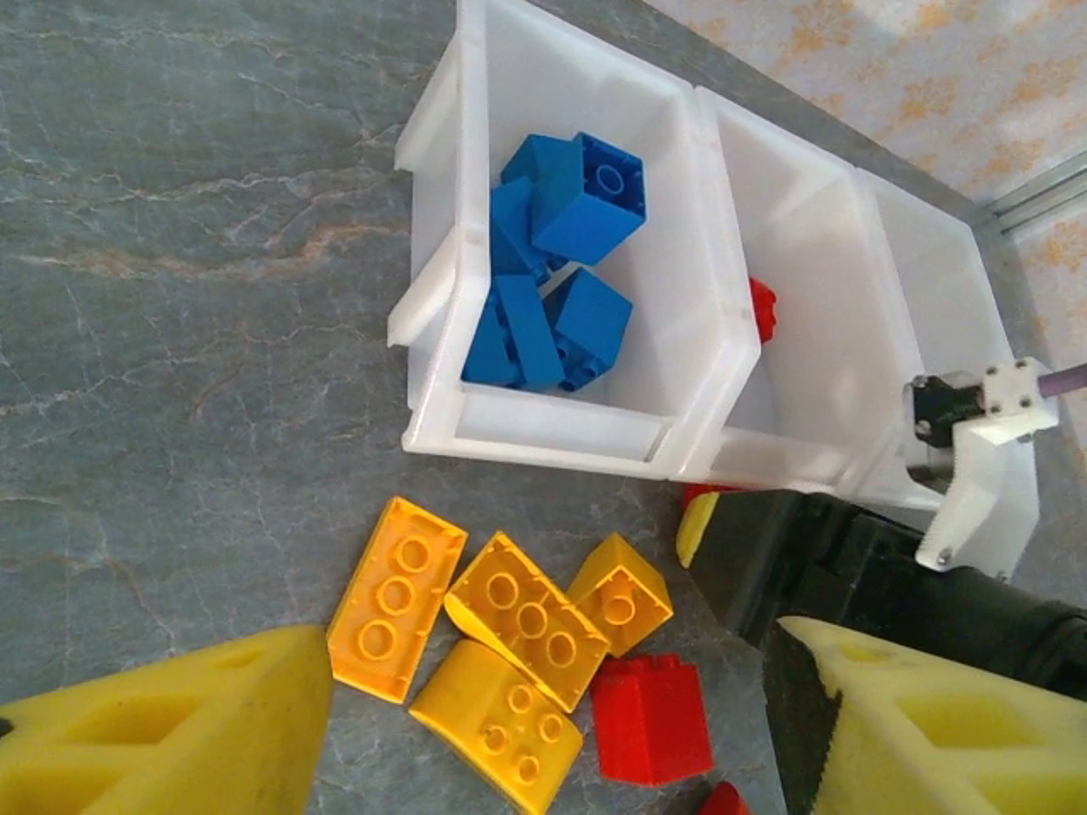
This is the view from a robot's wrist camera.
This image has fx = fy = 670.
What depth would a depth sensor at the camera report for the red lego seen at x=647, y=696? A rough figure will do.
Roughly 25cm.

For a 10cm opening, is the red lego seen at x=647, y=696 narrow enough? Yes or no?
Yes.

